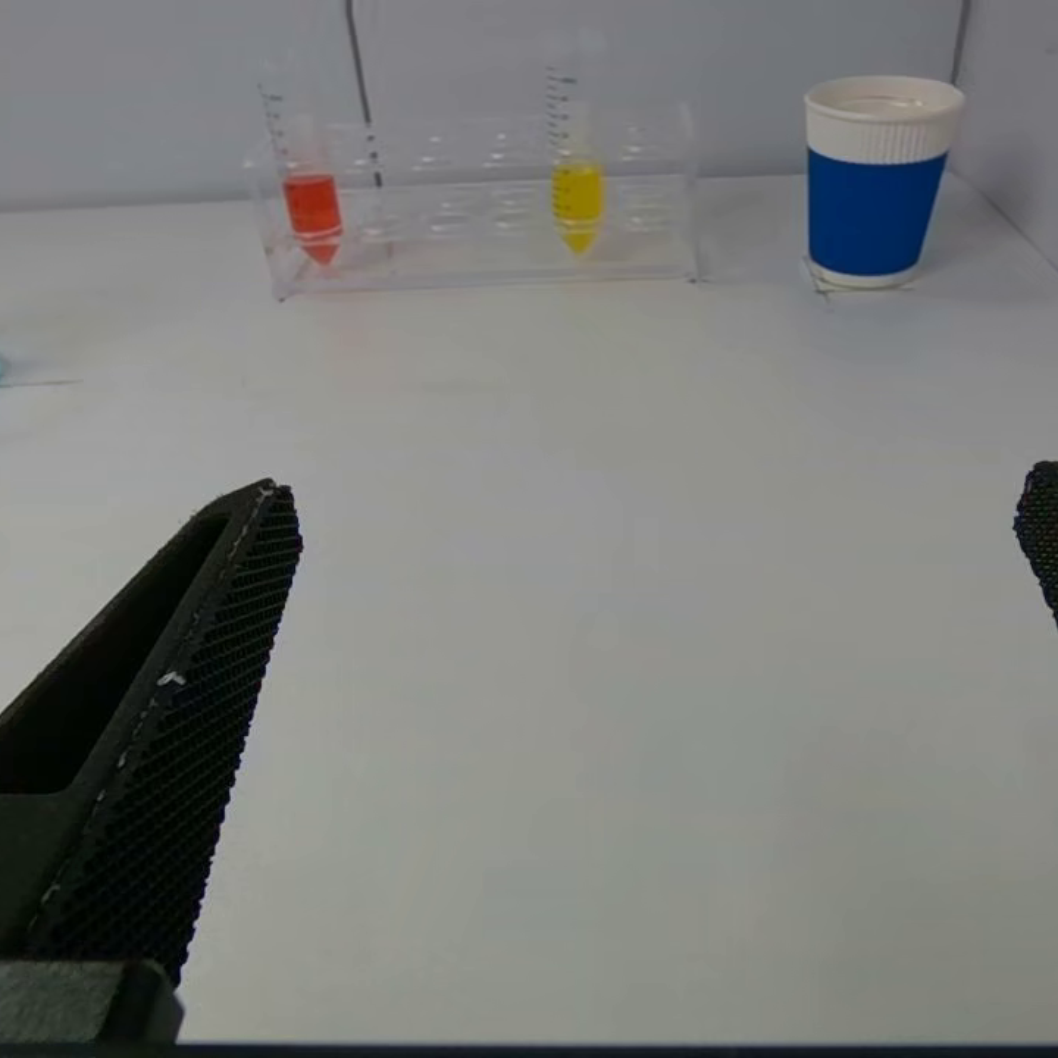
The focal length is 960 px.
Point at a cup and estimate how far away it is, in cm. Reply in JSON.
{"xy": [880, 119], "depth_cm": 44.3}
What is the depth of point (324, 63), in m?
0.63
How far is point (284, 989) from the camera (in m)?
0.22
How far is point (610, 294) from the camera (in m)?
0.51
